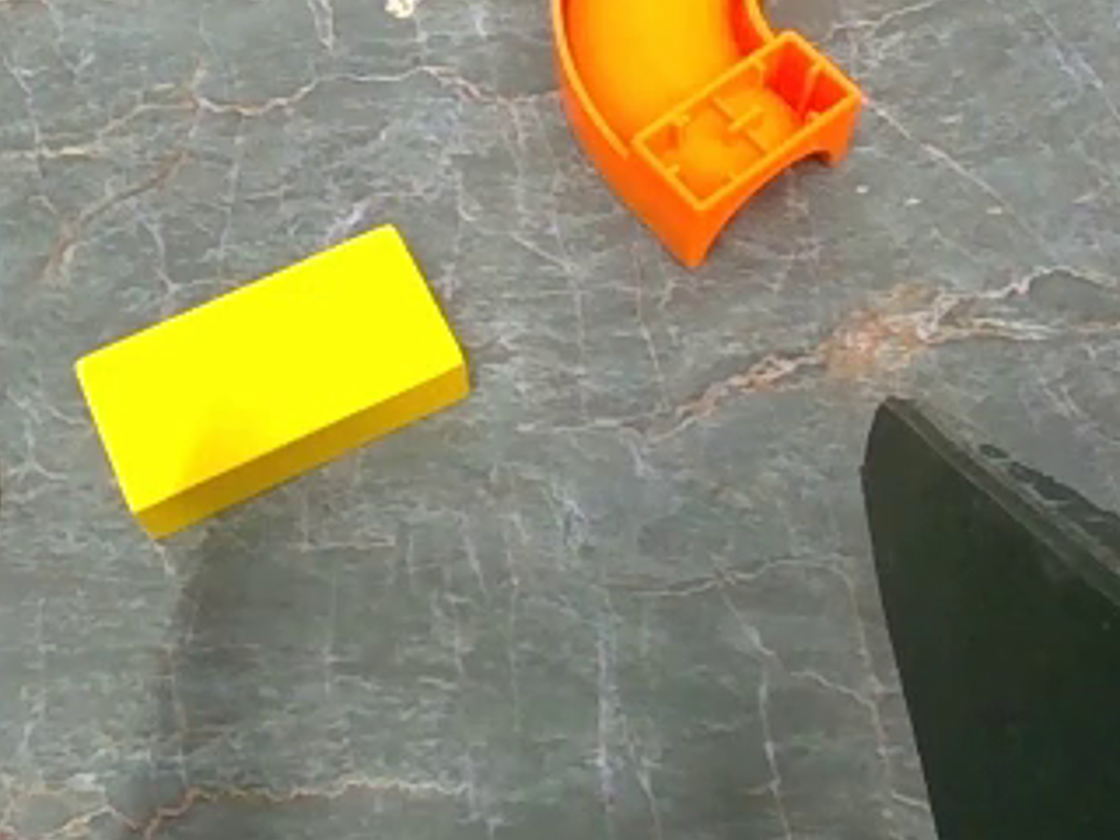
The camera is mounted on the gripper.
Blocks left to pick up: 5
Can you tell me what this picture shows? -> A yellow rectangular block and a curved orange plastic piece lie on a grey, veined stone-like surface, with a dark gripper finger at the lower right.
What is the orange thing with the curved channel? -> A curved plastic toy track piece
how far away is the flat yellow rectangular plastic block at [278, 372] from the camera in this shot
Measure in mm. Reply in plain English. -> 210 mm from the camera.
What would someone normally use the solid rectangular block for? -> It is normally used as a toy for stacking and building things.
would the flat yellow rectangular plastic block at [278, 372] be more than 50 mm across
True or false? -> False
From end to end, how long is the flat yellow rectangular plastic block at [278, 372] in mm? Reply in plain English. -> Around 50 mm, longest side.
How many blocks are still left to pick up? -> 5 blocks
